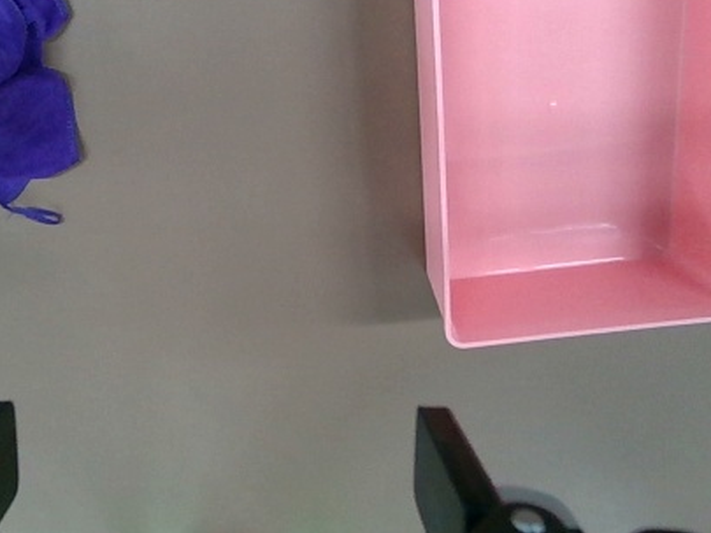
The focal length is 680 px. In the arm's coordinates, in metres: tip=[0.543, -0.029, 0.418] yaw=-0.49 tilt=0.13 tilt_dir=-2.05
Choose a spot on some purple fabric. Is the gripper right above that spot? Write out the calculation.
Purple fabric: pixel (0, 121)
Where the gripper would land: (248, 120)
Gap right in the picture ≈ -0.186 m
Gap up in the picture ≈ 0.012 m
Picture right, in the arm's axes = (cos(yaw), sin(yaw)) = (cos(-0.49), sin(-0.49)) = (0.882, -0.471)
Picture up, in the arm's axes = (-sin(yaw), cos(yaw)) = (0.471, 0.882)
Move = gap right * picture right + gap up * picture up = -0.186 * (0.882, -0.471) + 0.012 * (0.471, 0.882) = (-0.158, 0.098) m
Goal = tip + move = (0.543, -0.029) + (-0.158, 0.098) = (0.385, 0.069) m
Distance to move = sqrt((-0.158)^2 + 0.098^2) = 0.186 m
Lined up (within 0.02 m)? 0.186 >= 0.02, so no
